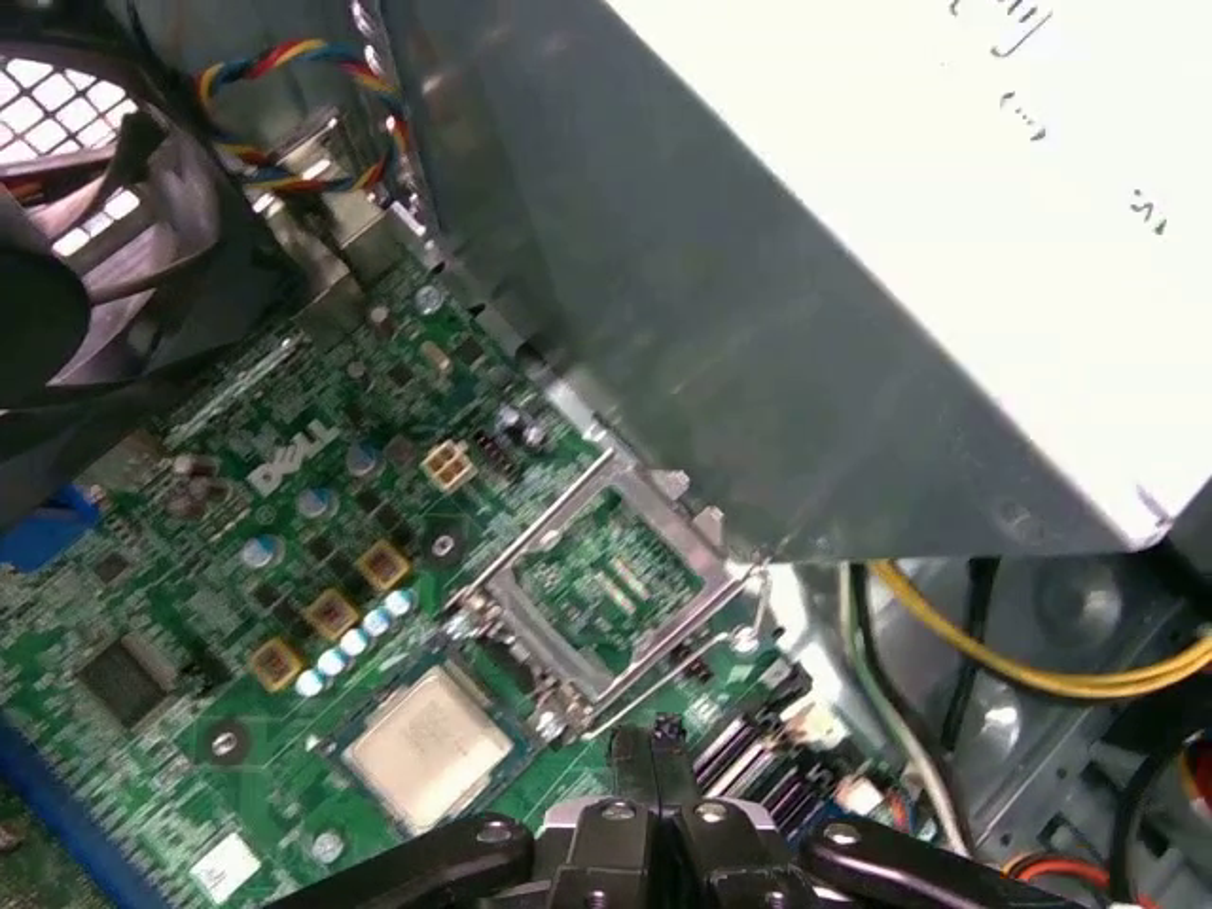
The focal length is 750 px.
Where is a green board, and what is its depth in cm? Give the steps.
Position in the image: (161, 595)
Edges: (112, 837), (579, 436)
Size in pixels = √((579 - 112)² + (837 - 436)²) = 616 px
Real size ≈ 15.9 cm
Depth = focal length · real size / size in pixels = 750 · 15.9 / 616 = 19.4 cm
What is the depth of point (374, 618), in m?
0.20
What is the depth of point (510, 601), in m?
0.20
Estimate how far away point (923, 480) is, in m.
0.10
